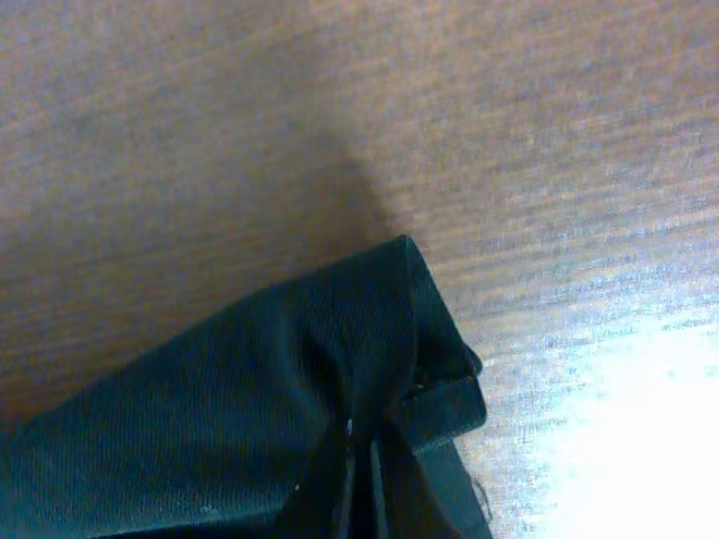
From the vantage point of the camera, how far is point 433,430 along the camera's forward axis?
14.4 cm

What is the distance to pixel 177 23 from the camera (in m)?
0.14

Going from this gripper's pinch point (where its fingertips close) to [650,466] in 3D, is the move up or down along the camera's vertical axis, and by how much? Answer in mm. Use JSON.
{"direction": "down", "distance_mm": 24}

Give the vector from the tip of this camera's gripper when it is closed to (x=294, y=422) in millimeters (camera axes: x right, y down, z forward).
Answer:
(-20, 13, 56)

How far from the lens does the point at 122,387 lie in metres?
0.16

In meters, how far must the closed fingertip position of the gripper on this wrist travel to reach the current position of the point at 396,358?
0.04

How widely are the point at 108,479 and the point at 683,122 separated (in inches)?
7.97

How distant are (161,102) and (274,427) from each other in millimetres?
107

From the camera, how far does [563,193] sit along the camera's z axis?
13.2 cm

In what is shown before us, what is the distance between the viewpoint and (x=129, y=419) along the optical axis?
15.9 centimetres

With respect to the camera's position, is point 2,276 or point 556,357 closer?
point 556,357

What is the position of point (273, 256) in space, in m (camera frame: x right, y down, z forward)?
(-0.027, -0.004, 0.152)

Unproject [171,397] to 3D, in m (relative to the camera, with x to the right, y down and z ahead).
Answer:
(-0.061, 0.041, 0.157)

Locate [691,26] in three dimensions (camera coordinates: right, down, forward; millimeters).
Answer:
(82, -60, 119)

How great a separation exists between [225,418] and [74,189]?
9.1 cm

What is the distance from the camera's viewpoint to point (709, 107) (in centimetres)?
12.2

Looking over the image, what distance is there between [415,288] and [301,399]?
49 mm

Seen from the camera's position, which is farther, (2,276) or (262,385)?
(2,276)

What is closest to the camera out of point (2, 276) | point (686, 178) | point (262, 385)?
point (686, 178)

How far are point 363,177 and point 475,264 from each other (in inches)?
1.62

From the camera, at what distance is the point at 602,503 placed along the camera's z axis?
14.7 centimetres

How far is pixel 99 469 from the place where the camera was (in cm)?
16.1

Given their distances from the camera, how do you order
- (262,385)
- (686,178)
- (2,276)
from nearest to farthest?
(686,178), (262,385), (2,276)

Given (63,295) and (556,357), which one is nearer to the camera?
(556,357)

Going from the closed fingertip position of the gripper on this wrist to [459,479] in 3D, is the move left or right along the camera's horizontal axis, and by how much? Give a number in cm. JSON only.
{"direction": "right", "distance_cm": 3.1}

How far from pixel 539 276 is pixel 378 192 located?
2.05 inches

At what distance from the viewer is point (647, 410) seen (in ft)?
0.46
